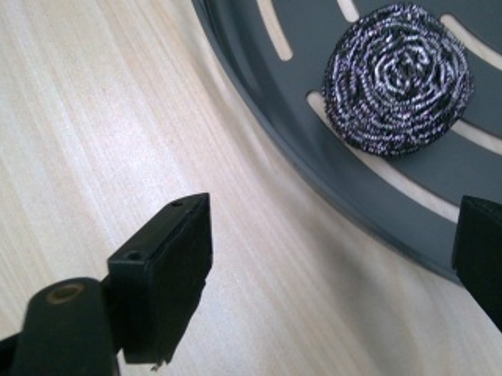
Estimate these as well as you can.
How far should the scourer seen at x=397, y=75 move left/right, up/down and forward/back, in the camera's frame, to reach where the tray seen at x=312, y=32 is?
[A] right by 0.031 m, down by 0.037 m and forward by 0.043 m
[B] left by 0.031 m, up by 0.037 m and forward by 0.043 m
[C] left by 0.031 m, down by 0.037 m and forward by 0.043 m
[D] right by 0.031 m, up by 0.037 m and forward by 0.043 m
B

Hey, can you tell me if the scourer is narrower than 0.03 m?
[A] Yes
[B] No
B

